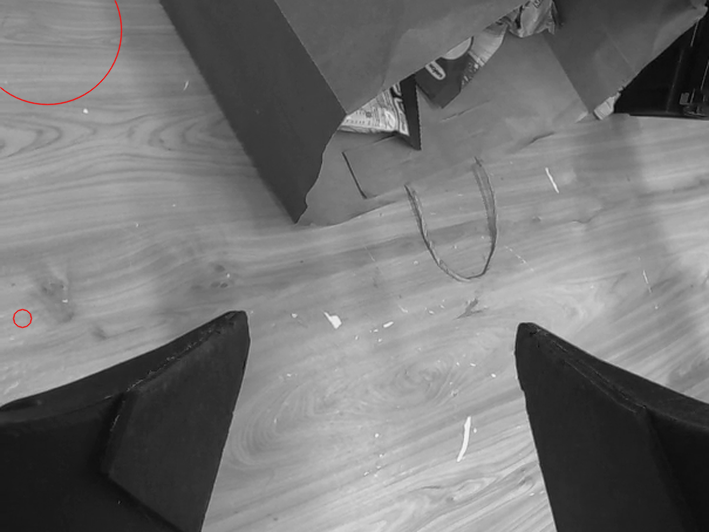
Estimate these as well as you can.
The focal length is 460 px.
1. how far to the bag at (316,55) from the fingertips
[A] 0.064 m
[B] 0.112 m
[B]
